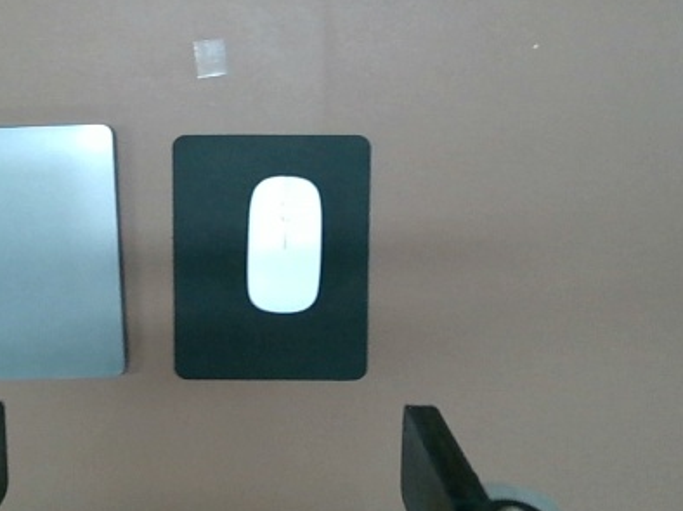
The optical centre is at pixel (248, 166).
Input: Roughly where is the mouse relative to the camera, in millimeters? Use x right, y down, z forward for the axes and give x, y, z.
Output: (28, 64, 561)
